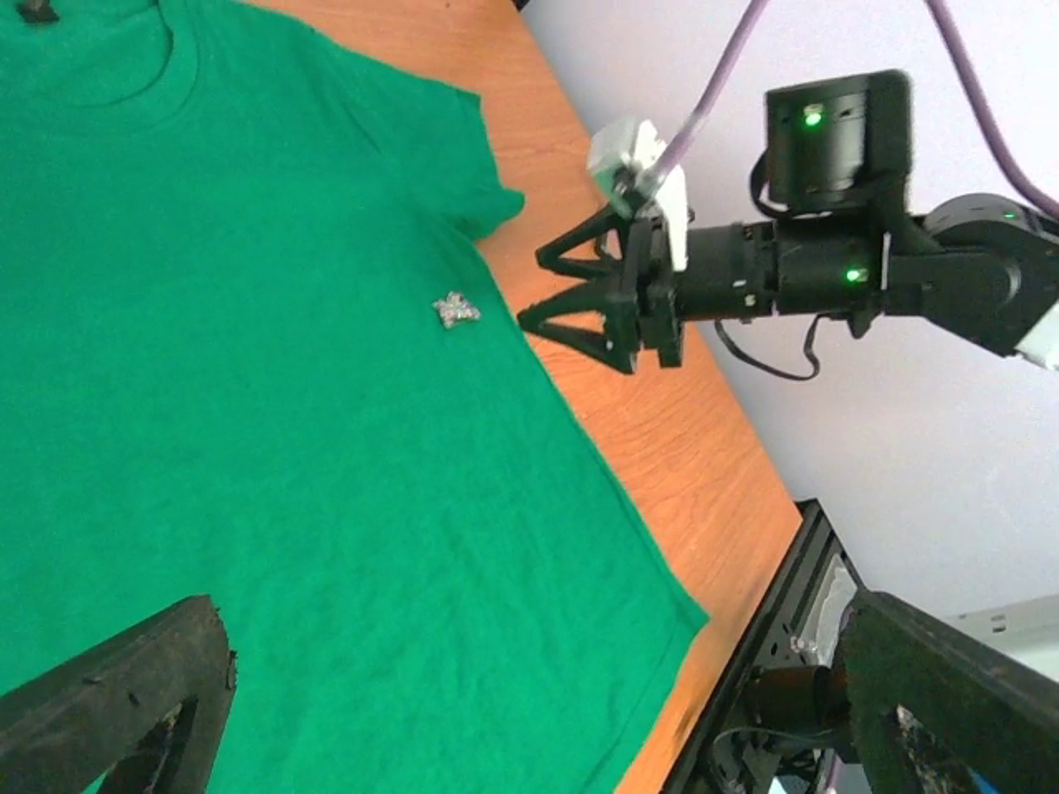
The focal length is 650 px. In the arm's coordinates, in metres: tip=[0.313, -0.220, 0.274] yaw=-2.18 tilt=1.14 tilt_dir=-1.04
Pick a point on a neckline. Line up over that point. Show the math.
Neckline: pixel (153, 106)
Spot straight below the gripper: (108, 727)
Offset right in the image ≈ -0.077 m (as if seen from straight overhead; perspective puts the point's pixel right of the landing spot)
Offset up in the image ≈ 0.328 m
Image right, in the arm's axes = (cos(yaw), sin(yaw)) = (cos(-2.18), sin(-2.18)) = (-0.572, -0.820)
Image up, in the arm's axes = (-sin(yaw), cos(yaw)) = (0.820, -0.572)
Move = offset right · image right + offset up · image up = -0.077 · (-0.572, -0.820) + 0.328 · (0.820, -0.572) = (0.313, -0.124) m
Target = tip + move = (0.313, -0.220) + (0.313, -0.124) = (0.626, -0.344) m
Length of the move = √(0.313² + (-0.124)²) = 0.337 m
Lined up to begin with (within 0.02 m)? 0.337 ≥ 0.02, so no
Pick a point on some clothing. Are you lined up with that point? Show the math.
Clothing: pixel (249, 420)
Spot straight below the gripper: (108, 727)
Offset right in the image ≈ 0.024 m
Offset up in the image ≈ 0.152 m
Image right, in the arm's axes = (cos(yaw), sin(yaw)) = (cos(-2.18), sin(-2.18)) = (-0.572, -0.820)
Image up, in the arm's axes = (-sin(yaw), cos(yaw)) = (0.820, -0.572)
Move = offset right · image right + offset up · image up = 0.024 · (-0.572, -0.820) + 0.152 · (0.820, -0.572) = (0.111, -0.107) m
Target = tip + move = (0.313, -0.220) + (0.111, -0.107) = (0.424, -0.327) m
Length of the move = √(0.111² + (-0.107)²) = 0.154 m
Lined up (within 0.02 m)? 0.154 ≥ 0.02, so no
